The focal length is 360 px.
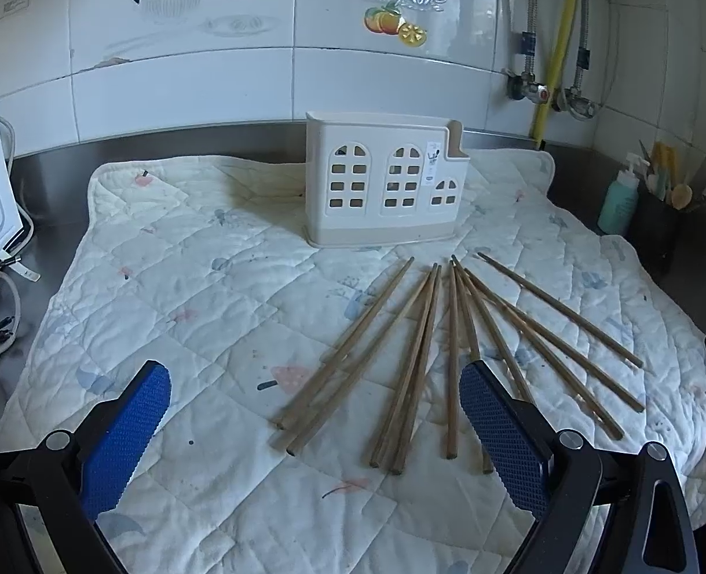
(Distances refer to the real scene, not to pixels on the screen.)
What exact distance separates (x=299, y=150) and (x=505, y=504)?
0.47 m

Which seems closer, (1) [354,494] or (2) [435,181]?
(1) [354,494]

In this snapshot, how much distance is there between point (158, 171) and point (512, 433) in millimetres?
492

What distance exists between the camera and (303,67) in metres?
0.42

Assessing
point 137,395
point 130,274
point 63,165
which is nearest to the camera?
point 137,395

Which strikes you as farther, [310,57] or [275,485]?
[310,57]

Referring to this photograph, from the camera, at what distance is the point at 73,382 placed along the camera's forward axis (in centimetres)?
20.3

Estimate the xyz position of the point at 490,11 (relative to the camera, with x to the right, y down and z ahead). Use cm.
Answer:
(24.0, -43.8, 42.2)

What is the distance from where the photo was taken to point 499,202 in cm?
56.7

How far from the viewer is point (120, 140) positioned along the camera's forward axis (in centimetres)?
39.1

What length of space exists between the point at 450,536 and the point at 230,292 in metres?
0.27

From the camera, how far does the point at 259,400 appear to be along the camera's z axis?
0.23 meters

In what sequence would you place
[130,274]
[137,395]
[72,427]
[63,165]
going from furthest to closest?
[63,165] > [130,274] > [72,427] > [137,395]

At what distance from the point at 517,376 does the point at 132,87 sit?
0.56m

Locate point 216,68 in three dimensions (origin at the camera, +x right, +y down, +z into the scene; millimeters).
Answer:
(-179, -295, 391)

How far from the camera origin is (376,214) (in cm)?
39.2

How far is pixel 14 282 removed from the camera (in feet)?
0.93

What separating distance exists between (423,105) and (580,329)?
396mm

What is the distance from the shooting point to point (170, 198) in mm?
437

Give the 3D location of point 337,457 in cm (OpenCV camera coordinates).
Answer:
(-0.7, 10.4, 20.1)

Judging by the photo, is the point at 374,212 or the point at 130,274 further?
the point at 374,212

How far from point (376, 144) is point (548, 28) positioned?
1.589 ft

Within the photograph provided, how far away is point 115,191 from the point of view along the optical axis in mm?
405
